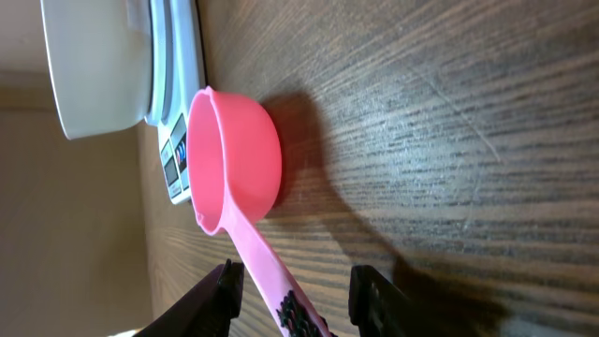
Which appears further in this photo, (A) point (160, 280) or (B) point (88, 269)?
(B) point (88, 269)

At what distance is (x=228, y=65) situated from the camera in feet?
0.686

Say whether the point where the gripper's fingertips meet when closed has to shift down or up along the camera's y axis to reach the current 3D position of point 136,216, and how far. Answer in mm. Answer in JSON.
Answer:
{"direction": "down", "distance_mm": 118}

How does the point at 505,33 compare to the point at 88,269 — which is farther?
the point at 88,269

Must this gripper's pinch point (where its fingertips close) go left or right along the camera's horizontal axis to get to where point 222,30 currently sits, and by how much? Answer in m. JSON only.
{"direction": "left", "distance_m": 0.052}

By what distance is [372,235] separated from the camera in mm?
103

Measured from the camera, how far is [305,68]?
13.0cm

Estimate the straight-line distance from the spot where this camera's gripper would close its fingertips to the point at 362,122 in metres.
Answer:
0.056

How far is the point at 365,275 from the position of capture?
0.085 meters

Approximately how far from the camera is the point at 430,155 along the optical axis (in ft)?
0.270

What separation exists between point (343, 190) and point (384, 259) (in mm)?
28

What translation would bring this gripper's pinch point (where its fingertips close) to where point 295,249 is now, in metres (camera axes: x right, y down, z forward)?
(0.000, 0.005, 0.053)

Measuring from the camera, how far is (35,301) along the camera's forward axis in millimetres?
797

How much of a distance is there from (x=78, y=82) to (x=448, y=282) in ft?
0.825

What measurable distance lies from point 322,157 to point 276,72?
0.183ft

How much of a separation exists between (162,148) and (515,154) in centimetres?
33.7

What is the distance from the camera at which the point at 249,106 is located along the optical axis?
0.463ft

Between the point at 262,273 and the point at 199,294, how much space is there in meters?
0.035

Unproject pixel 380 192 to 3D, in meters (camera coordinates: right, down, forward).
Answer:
(0.027, 0.008, 0.099)

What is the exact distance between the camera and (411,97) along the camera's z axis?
0.086 metres

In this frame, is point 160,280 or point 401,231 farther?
point 160,280

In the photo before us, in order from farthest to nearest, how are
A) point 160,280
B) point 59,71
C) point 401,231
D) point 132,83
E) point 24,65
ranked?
point 24,65, point 160,280, point 132,83, point 59,71, point 401,231

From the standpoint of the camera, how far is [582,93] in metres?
0.055

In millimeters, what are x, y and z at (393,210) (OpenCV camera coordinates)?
(30, 13, 95)

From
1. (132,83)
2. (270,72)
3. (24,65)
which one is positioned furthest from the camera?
(24,65)

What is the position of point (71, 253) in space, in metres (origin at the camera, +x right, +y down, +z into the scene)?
(-0.636, 0.242, 0.850)
